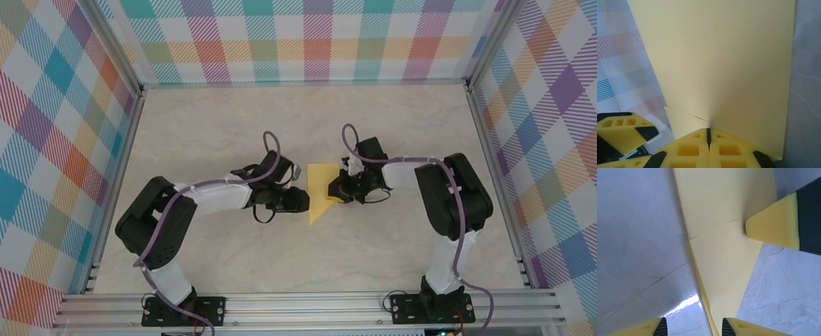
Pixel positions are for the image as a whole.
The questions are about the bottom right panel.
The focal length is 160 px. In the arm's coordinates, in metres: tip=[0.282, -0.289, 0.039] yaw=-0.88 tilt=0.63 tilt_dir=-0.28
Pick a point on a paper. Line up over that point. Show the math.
Paper: pixel (724, 258)
Going straight down, the gripper lands at: (678, 313)
Gap right in the image ≈ 0.040 m
Gap up in the image ≈ 0.036 m
Image right, in the arm's axes = (cos(yaw), sin(yaw)) = (cos(-0.88), sin(-0.88)) = (0.637, -0.771)
Image up, in the arm's axes = (-sin(yaw), cos(yaw)) = (0.771, 0.637)
Move = gap right × image right + gap up × image up = 0.040 × (0.637, -0.771) + 0.036 × (0.771, 0.637) = (0.053, -0.008) m
Target = tip + move = (0.282, -0.289) + (0.053, -0.008) = (0.335, -0.297) m
Length of the move = √(0.053² + (-0.008)²) = 0.054 m
Lined up before the move (within 0.02 m)? 0.054 ≥ 0.02, so no
